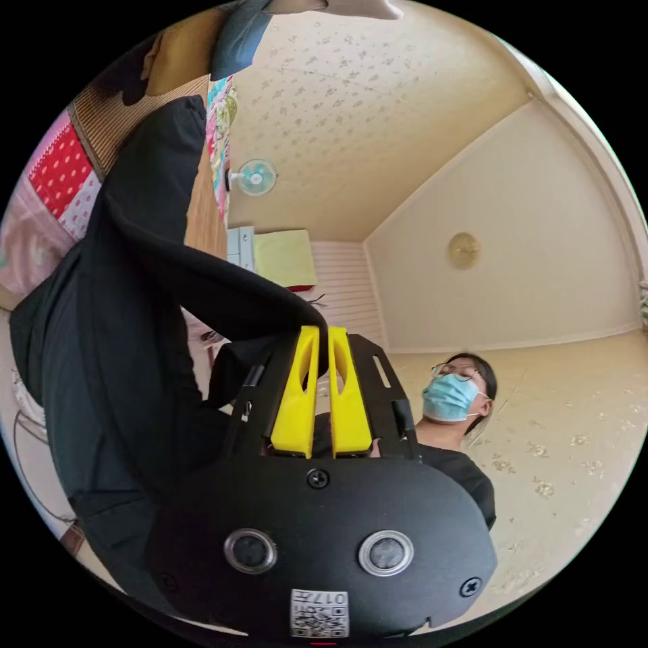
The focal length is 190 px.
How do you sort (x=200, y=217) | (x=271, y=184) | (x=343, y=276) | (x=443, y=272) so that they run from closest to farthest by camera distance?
(x=200, y=217) → (x=271, y=184) → (x=443, y=272) → (x=343, y=276)

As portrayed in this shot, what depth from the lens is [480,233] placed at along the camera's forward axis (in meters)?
1.645

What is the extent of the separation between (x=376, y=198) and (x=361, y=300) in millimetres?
1876

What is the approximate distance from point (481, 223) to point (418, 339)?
2.019 m

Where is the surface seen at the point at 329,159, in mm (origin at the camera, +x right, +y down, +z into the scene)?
(19, -1861, 1572)

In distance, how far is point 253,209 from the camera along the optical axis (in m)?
2.082

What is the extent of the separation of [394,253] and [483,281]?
1655 millimetres

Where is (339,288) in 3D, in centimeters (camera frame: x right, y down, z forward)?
(23.0, -77.7, 344.0)

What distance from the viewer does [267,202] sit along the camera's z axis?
203.0 cm

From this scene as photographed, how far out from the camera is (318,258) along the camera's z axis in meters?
3.272

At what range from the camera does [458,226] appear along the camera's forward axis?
1885 mm

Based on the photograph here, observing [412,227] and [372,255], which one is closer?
[412,227]

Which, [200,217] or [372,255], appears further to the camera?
[372,255]

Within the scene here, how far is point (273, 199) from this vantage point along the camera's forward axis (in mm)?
2013

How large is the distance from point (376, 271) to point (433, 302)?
4.832 ft

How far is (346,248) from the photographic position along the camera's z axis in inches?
139.72

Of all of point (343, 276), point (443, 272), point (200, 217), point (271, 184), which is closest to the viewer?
point (200, 217)

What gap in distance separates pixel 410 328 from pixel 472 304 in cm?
125.5

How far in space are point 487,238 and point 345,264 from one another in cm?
246.8

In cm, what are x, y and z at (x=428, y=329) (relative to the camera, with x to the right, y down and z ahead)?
(159.8, -1.9, 274.8)

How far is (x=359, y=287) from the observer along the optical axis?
11.966 feet

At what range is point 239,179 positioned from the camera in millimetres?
1285
